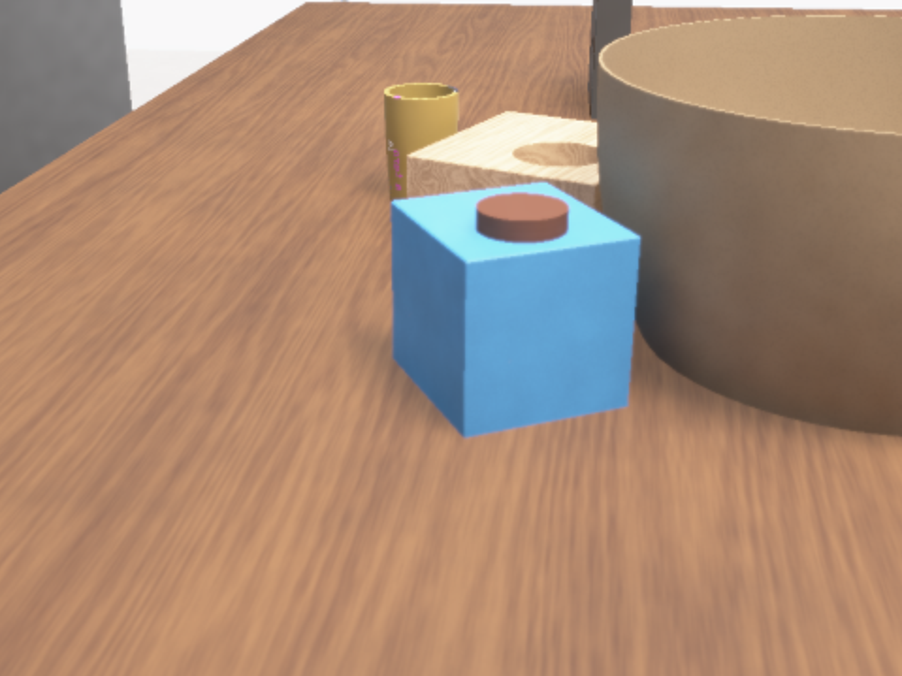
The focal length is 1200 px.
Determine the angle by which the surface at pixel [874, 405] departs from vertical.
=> 24°
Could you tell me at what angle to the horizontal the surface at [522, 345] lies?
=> 90°
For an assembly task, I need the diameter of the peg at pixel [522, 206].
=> 2.9cm
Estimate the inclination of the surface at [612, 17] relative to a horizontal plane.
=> 90°
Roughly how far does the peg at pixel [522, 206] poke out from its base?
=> 0.7cm
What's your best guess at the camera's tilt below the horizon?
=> 24°
